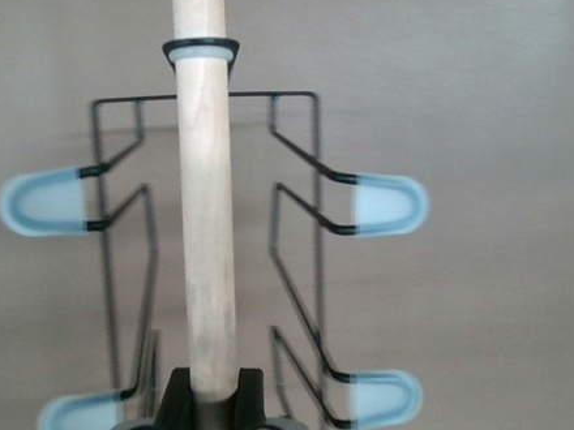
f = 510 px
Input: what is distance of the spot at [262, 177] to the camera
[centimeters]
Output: ~42.1 cm
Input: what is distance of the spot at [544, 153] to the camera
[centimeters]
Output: ~45.4 cm
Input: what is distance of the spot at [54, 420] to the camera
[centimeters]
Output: ~15.7 cm
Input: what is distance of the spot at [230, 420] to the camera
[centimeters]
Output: ~14.1 cm
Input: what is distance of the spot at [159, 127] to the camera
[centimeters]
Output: ~40.2 cm
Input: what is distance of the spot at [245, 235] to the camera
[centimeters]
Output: ~42.7 cm
